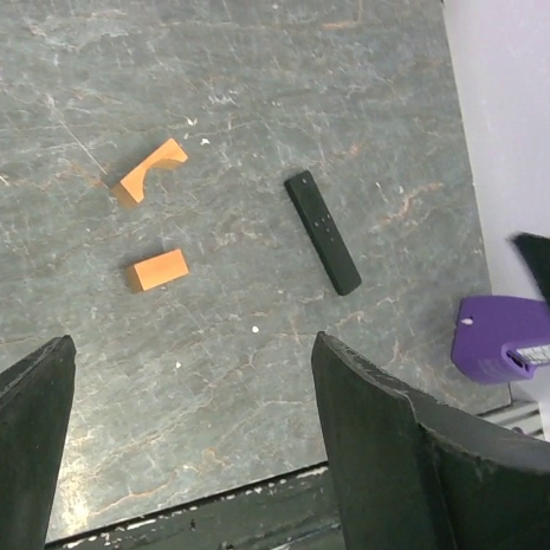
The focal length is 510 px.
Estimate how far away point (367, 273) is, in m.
0.636
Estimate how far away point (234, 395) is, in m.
0.506
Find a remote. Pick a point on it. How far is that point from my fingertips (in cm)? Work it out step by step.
Where the fingertips would meet: pixel (194, 351), depth ≈ 14.9 cm
Remote: pixel (299, 183), depth ≈ 58.5 cm
Forward = object depth - fingertip depth = 58.5 - 14.9 = 43.6 cm
Right of the fingertips ≈ 11.4 cm
Down from the fingertips ≈ -13.4 cm
Total distance = √(forward² + right² + down²) = √(43.6² + 11.4² + (-13.4)²) = 47.0 cm
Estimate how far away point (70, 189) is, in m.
0.450
